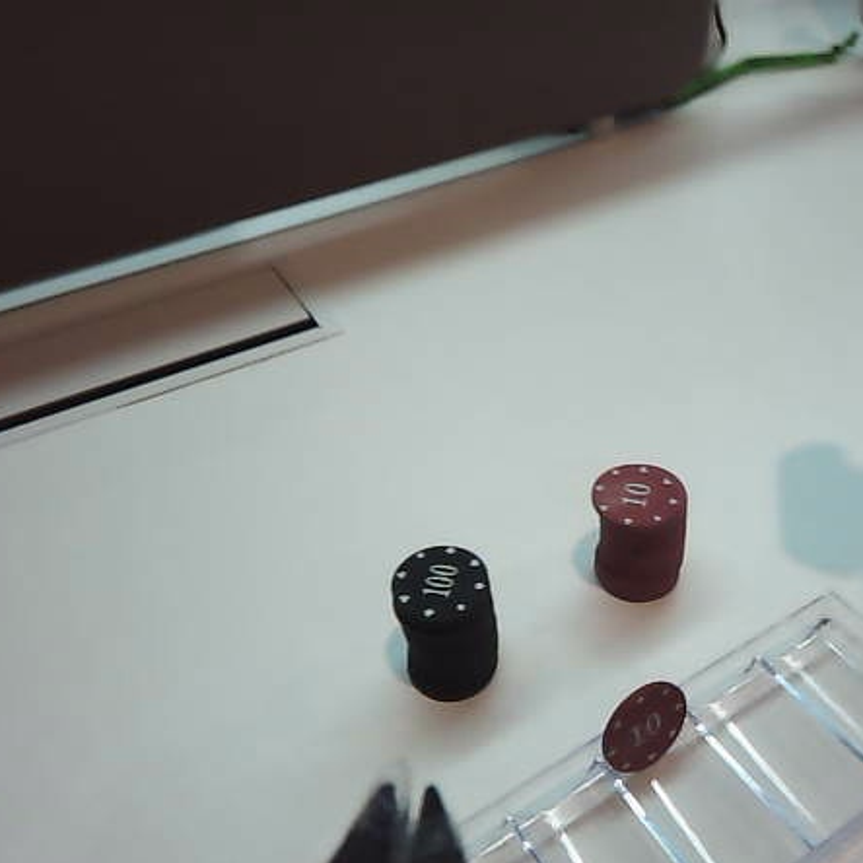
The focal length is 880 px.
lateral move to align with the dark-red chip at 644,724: Right: 64 millimeters.
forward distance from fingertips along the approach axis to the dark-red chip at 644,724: 177 millimeters.
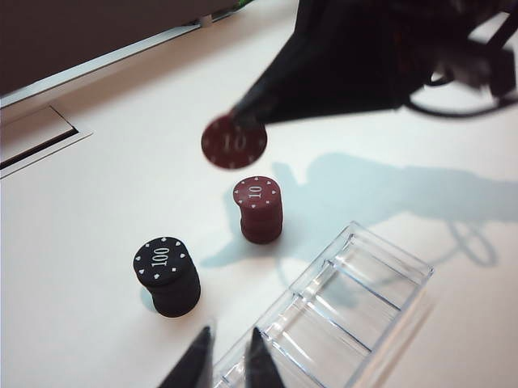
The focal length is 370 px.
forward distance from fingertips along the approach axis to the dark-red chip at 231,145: 133 millimeters.
